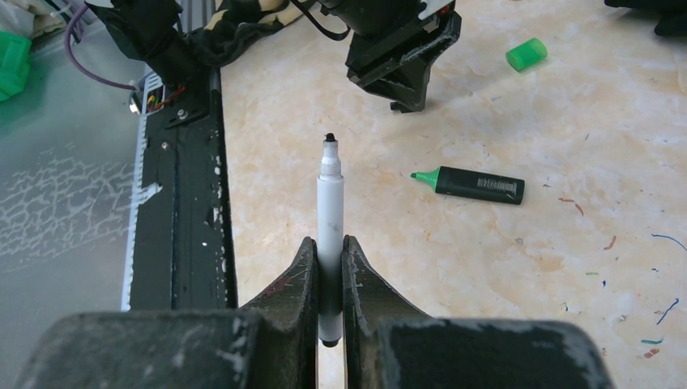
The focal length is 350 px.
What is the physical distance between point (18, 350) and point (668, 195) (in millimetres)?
659

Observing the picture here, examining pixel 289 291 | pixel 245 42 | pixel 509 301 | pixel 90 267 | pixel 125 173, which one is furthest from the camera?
pixel 245 42

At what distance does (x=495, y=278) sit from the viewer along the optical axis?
0.286 m

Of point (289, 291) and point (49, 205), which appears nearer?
point (289, 291)

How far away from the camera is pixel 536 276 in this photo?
27.7 centimetres

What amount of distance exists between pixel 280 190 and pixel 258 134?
9.2 centimetres

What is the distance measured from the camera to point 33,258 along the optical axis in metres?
0.452

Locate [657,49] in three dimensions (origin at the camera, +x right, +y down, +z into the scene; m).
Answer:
(0.300, -0.141, 0.332)

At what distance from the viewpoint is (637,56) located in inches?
13.16

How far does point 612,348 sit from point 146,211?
1.567 feet

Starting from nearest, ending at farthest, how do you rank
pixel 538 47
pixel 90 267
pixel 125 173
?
pixel 538 47 < pixel 90 267 < pixel 125 173

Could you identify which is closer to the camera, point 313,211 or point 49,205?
point 313,211

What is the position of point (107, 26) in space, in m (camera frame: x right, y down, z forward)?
(-0.275, -0.199, 0.403)

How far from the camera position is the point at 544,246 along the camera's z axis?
0.935 feet

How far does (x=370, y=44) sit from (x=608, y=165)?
8.97 inches

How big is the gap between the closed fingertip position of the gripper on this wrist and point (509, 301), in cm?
19.4

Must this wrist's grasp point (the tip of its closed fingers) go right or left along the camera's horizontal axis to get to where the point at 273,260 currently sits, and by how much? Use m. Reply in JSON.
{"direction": "left", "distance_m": 0.067}

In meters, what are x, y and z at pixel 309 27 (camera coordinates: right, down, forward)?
(-0.050, -0.244, 0.503)

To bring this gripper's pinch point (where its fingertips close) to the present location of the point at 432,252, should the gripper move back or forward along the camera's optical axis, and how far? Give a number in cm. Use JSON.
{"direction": "forward", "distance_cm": 16.1}

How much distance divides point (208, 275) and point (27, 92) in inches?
24.17

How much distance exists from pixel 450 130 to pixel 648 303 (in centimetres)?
21.3

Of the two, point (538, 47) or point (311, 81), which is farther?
point (311, 81)

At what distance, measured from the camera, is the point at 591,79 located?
0.338 meters

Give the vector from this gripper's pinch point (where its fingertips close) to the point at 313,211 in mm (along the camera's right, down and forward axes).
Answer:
(-27, -6, 216)

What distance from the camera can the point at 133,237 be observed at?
416 millimetres

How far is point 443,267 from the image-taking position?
302mm

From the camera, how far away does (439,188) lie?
0.320 metres
